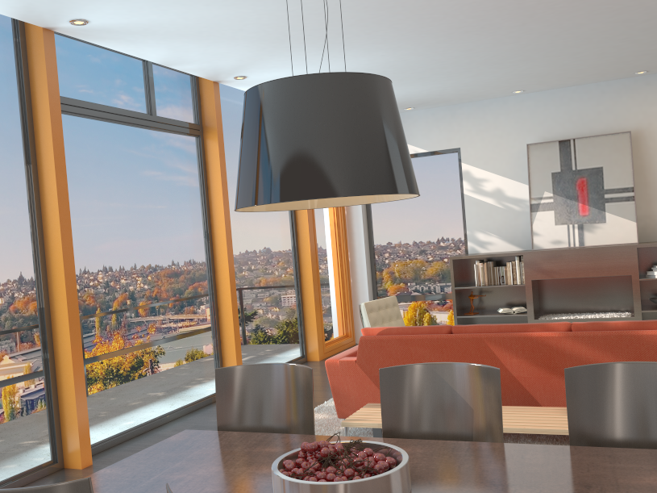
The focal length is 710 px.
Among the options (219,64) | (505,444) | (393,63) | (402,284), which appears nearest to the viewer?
(505,444)

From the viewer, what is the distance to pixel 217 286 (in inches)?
281

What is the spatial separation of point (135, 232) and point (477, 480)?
178 inches

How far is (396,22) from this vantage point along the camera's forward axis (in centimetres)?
563

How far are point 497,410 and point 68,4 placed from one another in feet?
12.3

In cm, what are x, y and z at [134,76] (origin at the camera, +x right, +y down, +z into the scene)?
(-170, -149, 625)

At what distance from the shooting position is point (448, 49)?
21.7 feet

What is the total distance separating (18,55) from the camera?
16.6ft

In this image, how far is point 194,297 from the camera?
685cm

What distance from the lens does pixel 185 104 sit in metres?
6.93

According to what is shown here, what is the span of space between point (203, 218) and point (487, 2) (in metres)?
3.35

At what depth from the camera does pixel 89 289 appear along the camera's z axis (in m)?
5.55

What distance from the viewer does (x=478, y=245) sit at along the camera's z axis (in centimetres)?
949

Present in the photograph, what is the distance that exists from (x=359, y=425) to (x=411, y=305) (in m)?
5.67

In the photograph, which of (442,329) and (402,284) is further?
(402,284)

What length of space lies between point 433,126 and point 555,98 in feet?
5.21

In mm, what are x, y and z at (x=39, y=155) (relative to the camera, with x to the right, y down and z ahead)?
(-2065, -651, 5094)

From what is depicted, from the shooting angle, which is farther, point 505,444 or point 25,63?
point 25,63

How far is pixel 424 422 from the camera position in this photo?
2.84 meters

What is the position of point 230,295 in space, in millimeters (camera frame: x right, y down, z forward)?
(-970, 489, 7085)

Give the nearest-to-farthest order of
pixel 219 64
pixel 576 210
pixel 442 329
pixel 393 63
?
1. pixel 442 329
2. pixel 219 64
3. pixel 393 63
4. pixel 576 210

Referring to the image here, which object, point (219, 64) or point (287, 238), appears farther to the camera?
point (287, 238)

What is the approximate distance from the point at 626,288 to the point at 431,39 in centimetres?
389
